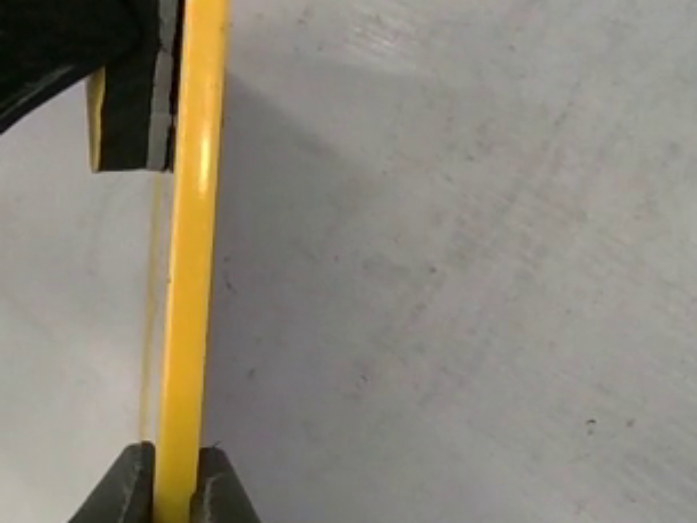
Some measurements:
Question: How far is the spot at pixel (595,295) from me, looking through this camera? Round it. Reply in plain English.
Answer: In camera coordinates, the spot at pixel (595,295) has a depth of 26 centimeters.

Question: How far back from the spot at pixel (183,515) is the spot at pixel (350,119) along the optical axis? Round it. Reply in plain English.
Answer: The extra depth of the spot at pixel (350,119) over the spot at pixel (183,515) is 18 centimeters.

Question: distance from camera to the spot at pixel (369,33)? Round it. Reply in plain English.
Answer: The distance from the camera to the spot at pixel (369,33) is 30 centimeters.

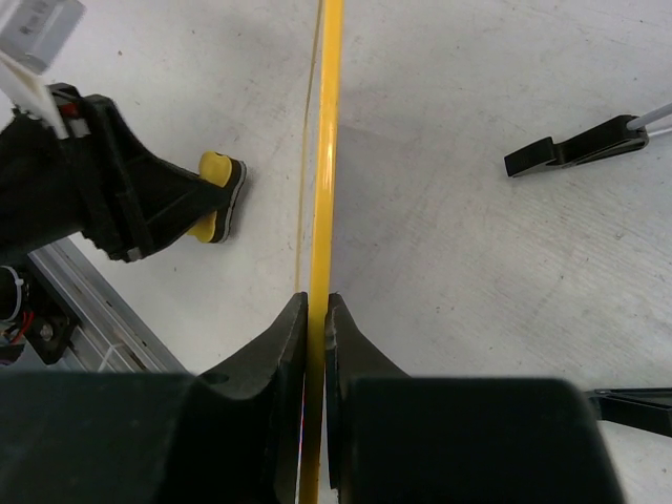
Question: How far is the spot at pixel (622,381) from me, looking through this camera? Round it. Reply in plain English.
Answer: In camera coordinates, the spot at pixel (622,381) has a depth of 23 centimeters.

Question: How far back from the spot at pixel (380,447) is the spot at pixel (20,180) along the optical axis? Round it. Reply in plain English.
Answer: The extra depth of the spot at pixel (20,180) over the spot at pixel (380,447) is 18 centimeters.

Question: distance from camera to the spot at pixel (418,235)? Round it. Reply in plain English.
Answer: The distance from the camera to the spot at pixel (418,235) is 29 centimeters.

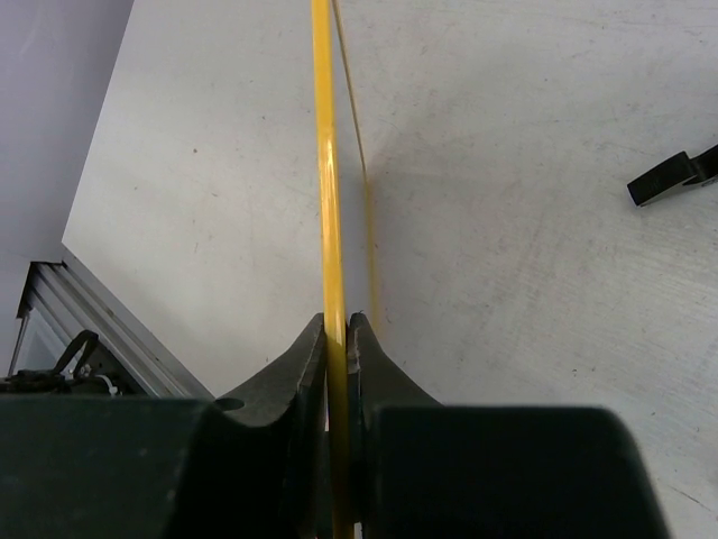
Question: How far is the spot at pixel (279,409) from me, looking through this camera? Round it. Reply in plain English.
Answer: In camera coordinates, the spot at pixel (279,409) has a depth of 7 centimeters.

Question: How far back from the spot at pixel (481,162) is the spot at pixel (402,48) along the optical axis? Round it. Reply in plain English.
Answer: The extra depth of the spot at pixel (402,48) over the spot at pixel (481,162) is 4 centimeters.

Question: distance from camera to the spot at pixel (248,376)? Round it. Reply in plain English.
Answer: The distance from the camera to the spot at pixel (248,376) is 40 centimeters.

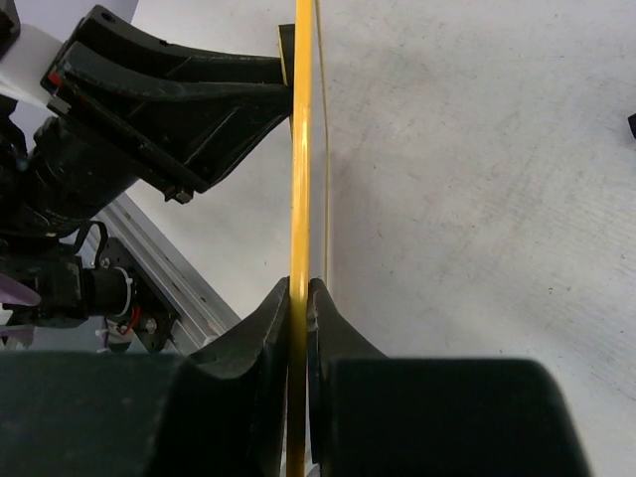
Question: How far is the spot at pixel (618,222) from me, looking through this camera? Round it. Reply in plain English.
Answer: In camera coordinates, the spot at pixel (618,222) has a depth of 23 centimeters.

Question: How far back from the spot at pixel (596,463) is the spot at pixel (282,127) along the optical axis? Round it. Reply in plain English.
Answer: The extra depth of the spot at pixel (282,127) over the spot at pixel (596,463) is 36 centimeters.

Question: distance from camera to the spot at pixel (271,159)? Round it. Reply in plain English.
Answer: The distance from the camera to the spot at pixel (271,159) is 40 centimeters.

